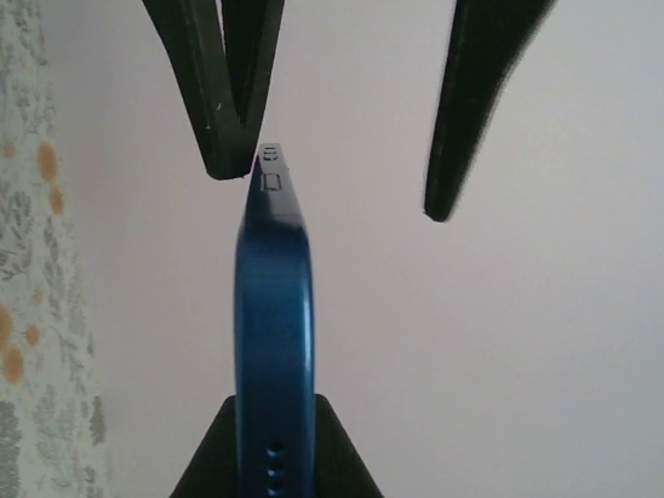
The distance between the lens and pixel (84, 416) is 54.3 centimeters.
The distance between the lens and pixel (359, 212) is 55.3 centimeters.
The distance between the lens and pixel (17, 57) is 44.7 centimeters.
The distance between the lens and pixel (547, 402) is 60.8 centimeters.
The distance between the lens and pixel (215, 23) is 11.3 centimeters.
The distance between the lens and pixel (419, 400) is 60.4 centimeters.
